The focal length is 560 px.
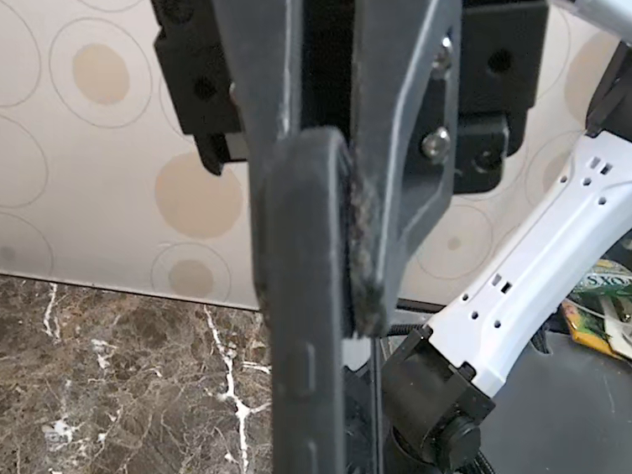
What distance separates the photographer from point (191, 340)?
61.6cm

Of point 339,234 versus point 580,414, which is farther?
point 580,414

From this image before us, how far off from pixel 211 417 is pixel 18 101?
0.386 m

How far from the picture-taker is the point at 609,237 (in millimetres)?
406

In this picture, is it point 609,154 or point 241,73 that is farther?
point 609,154

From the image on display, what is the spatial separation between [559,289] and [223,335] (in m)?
0.369

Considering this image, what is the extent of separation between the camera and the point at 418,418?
0.407 meters

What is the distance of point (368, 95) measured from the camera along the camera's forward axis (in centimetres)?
10.8

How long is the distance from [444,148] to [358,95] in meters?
0.046

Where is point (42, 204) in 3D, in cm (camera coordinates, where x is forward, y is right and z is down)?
(69.3, -32.4, -3.2)

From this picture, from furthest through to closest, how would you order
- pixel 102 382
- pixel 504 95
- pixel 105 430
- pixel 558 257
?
pixel 102 382 > pixel 105 430 > pixel 558 257 > pixel 504 95

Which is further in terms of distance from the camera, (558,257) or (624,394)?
(624,394)

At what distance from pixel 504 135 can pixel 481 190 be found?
16mm

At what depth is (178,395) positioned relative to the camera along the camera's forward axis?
54.0cm

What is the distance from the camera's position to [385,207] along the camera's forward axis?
0.098 metres

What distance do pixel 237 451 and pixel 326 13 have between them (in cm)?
42.9

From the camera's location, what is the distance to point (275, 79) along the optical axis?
0.113 m

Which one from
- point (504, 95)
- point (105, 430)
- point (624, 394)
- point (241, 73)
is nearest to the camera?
point (241, 73)

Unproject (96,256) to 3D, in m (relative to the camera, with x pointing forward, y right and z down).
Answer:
(0.726, -0.277, 0.027)

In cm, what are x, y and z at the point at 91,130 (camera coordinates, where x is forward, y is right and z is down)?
(66.3, -25.1, -10.6)

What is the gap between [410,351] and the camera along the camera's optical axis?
43.3 centimetres

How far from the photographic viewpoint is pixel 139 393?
0.533 metres

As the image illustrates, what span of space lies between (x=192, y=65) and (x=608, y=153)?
0.350 meters
